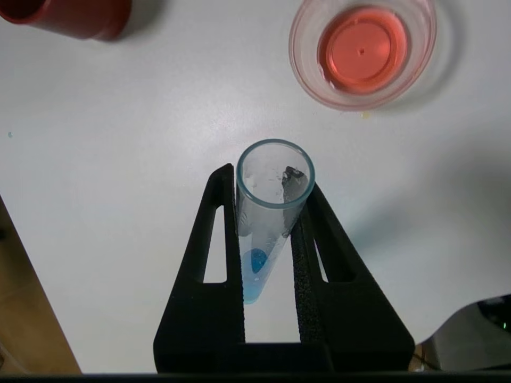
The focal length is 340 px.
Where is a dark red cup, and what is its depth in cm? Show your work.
Location: (83, 19)
Opposite edges: (7, 20), (127, 20)
Apparent span = 127 − 7 = 120 px
Actual span ≈ 9.8 cm
Depth = focal length × actual span / apparent span = 340 × 9.8 / 120 = 27.8 cm
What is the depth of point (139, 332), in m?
0.39
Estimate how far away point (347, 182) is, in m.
0.28
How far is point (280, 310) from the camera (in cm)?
31.7
